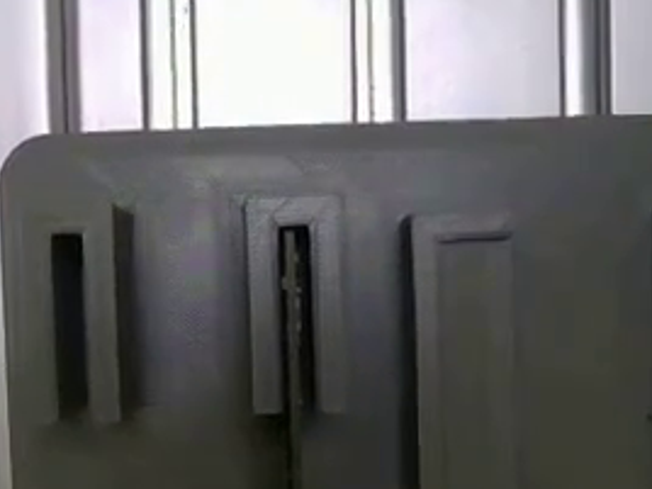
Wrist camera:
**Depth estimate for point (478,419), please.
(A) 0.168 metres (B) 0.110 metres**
A

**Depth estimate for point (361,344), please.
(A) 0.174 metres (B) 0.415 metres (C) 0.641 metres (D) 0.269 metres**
A

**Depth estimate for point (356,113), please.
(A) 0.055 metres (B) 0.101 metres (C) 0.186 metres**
C

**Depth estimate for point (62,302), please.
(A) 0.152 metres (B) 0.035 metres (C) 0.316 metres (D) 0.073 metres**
A

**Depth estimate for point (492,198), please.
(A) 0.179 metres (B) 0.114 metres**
A

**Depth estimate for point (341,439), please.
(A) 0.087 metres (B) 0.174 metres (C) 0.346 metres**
B

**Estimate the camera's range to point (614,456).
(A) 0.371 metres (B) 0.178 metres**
B

